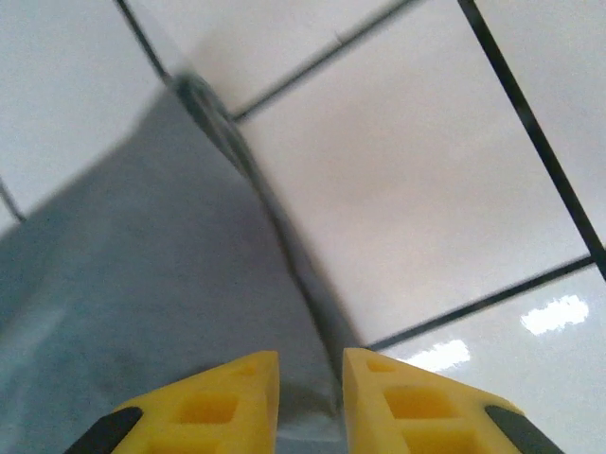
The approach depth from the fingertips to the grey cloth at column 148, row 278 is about 6.5 centimetres.
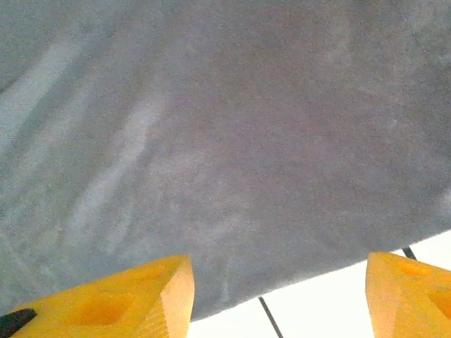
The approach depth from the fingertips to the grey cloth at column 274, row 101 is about 11.1 centimetres.
